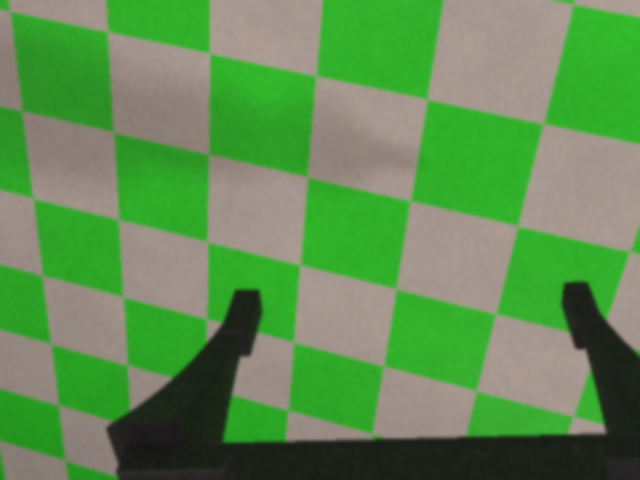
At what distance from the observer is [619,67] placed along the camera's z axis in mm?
173

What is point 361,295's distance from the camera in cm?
24.4

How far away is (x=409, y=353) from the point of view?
0.25 meters

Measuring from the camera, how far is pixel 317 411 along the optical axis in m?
0.28

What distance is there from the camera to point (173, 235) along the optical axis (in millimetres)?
259

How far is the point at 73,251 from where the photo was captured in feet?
0.92
